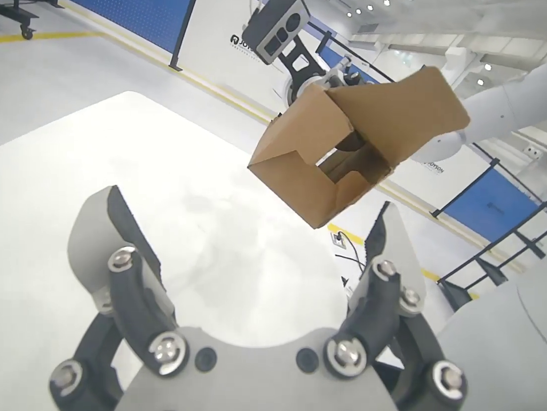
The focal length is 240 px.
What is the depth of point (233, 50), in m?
2.718
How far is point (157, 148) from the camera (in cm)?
47.5
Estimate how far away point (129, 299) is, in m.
0.063
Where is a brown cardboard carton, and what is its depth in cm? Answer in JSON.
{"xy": [396, 117], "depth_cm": 13.9}
